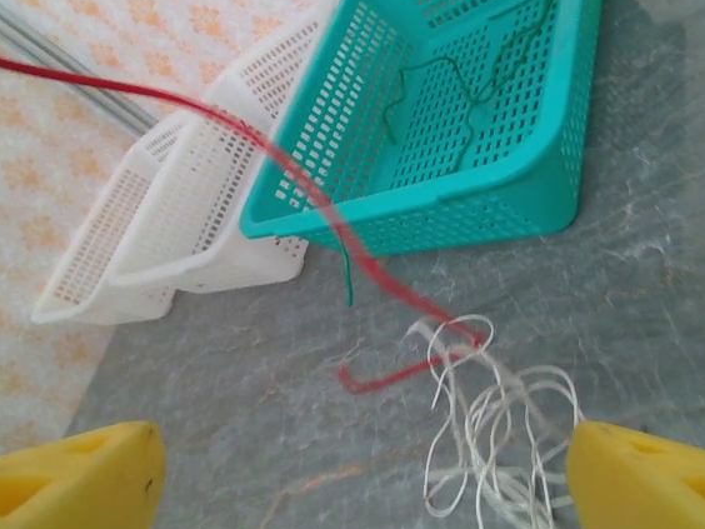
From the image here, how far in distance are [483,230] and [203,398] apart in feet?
1.112

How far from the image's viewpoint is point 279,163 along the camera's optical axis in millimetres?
414

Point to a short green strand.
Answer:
[349,277]

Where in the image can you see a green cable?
(473, 100)

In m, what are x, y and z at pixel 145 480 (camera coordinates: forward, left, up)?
(0.089, 0.037, -0.039)

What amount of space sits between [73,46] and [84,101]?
9.0 centimetres

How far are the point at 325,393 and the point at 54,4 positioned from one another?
0.718 m

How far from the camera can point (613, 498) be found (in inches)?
3.05

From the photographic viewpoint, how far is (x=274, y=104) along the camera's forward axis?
692mm

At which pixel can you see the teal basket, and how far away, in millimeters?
(459, 221), 308 millimeters

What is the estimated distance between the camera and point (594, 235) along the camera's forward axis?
0.293 m

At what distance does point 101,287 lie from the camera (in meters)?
0.570

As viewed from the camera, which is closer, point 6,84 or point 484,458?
point 484,458

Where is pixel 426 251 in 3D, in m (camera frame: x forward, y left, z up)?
(0.385, -0.059, 0.010)

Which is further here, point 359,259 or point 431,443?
point 359,259

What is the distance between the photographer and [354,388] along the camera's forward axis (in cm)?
36.6

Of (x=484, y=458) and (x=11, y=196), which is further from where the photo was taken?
(x=11, y=196)

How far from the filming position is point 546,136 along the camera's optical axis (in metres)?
0.215

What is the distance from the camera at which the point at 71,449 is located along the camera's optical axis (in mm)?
79

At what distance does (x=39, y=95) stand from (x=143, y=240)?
40.2 centimetres
